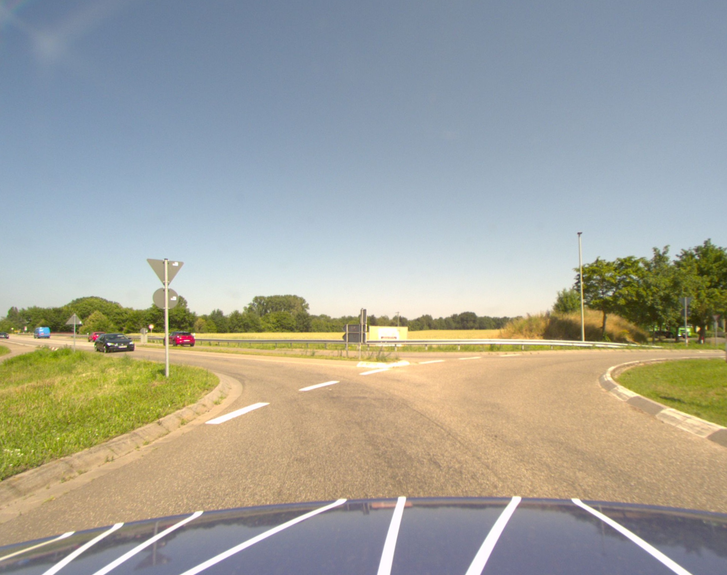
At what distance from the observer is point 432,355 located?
19536mm

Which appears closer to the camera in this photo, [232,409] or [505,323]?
[232,409]

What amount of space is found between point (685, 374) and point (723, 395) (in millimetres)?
4744

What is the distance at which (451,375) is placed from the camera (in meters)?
10.9

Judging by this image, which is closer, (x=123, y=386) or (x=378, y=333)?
(x=123, y=386)

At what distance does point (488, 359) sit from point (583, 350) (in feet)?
26.7

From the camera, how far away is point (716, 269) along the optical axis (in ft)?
94.3

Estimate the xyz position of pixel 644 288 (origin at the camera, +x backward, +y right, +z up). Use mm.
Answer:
(-24675, 22456, 0)

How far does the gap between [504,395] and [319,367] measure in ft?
29.6

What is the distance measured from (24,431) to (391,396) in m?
6.22

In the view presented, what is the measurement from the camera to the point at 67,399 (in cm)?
824

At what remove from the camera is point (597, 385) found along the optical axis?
26.6ft

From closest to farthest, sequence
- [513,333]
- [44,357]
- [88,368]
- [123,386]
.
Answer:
1. [123,386]
2. [88,368]
3. [44,357]
4. [513,333]

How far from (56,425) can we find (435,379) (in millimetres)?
8522

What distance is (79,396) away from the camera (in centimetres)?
844

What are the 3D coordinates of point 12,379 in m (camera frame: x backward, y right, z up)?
(-14.72, -13.61, -3.75)

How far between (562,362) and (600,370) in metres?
3.29

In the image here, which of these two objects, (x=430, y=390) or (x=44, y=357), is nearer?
(x=430, y=390)

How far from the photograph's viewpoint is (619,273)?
25.8 meters

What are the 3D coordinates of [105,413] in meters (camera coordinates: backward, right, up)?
(-6.68, -4.72, -2.38)

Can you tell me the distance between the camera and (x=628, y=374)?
9.64 m

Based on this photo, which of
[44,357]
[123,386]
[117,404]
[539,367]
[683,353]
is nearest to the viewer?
[117,404]

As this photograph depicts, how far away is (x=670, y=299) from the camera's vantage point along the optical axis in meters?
25.1
